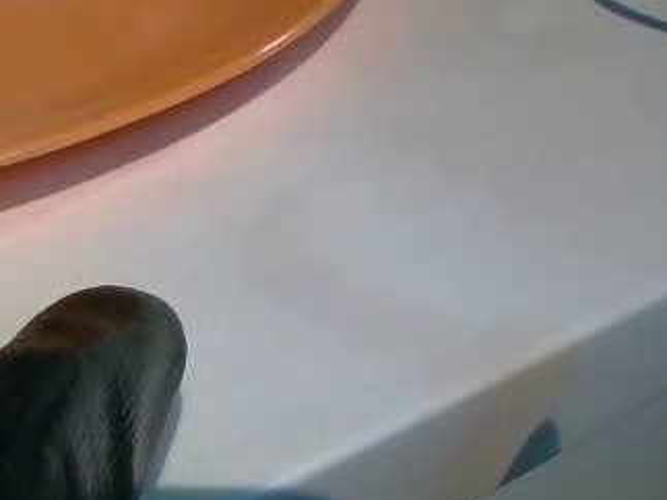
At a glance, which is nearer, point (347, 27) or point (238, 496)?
point (238, 496)

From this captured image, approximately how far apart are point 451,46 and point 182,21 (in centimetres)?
7.1

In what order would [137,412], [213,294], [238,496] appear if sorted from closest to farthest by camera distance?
[137,412], [238,496], [213,294]

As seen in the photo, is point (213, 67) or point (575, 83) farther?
point (575, 83)

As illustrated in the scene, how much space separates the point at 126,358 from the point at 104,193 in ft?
0.306

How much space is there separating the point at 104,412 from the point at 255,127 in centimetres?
12.1

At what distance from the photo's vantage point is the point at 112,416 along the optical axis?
0.267 ft

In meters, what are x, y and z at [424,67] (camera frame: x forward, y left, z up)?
(0.212, -0.023, 0.046)

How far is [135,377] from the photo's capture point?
0.288ft

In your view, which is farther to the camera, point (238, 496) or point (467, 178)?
point (467, 178)

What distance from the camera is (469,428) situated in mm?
136

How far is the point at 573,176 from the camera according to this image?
17.5cm

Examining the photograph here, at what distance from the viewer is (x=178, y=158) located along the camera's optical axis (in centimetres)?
18.2

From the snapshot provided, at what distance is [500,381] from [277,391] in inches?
1.42

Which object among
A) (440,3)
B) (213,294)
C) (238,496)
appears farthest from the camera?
(440,3)

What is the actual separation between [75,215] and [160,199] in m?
0.017

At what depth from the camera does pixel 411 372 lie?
135mm

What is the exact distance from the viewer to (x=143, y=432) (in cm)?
9.2

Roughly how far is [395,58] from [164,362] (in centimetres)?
13.8

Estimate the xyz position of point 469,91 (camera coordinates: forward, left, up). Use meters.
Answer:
(0.203, -0.033, 0.038)

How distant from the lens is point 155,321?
0.317 ft

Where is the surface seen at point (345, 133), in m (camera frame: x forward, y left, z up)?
(0.189, -0.003, 0.026)

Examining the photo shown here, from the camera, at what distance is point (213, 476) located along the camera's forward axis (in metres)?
0.121
